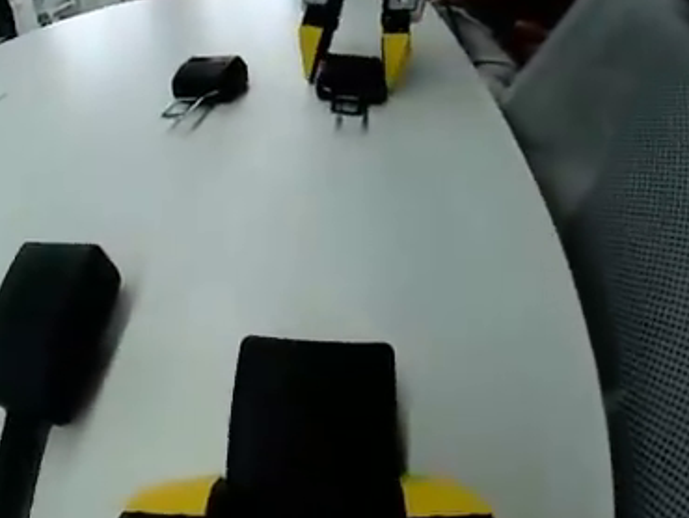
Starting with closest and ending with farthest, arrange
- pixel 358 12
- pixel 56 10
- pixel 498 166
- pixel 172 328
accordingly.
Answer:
1. pixel 172 328
2. pixel 498 166
3. pixel 358 12
4. pixel 56 10

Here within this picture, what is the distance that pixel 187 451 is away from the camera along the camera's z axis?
118 millimetres

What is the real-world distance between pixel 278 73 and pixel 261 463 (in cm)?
29.9

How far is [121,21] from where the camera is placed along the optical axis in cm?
46.8

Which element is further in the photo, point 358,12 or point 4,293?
point 358,12

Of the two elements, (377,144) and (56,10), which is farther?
(56,10)

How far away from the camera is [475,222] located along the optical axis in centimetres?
20.2

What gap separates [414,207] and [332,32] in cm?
19.1

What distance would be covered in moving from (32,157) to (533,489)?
366mm

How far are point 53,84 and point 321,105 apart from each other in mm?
313

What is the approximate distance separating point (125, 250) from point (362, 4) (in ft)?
1.64

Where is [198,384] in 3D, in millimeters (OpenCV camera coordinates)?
(-54, 47, 135)

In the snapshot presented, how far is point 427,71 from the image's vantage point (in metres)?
0.33

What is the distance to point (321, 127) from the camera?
24.8 cm

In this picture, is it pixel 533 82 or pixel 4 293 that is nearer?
pixel 4 293

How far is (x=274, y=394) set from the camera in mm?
105

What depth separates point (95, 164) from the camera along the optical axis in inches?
8.53

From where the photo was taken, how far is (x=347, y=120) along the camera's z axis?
0.26 meters

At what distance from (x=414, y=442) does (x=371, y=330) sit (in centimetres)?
4.8

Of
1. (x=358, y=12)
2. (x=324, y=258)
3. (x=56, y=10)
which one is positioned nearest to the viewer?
(x=324, y=258)

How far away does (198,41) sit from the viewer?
14.32 inches

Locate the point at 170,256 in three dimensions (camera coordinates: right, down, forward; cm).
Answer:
(-8.1, -0.2, 17.3)

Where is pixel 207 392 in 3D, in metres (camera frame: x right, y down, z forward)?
(-0.050, 0.049, 0.133)
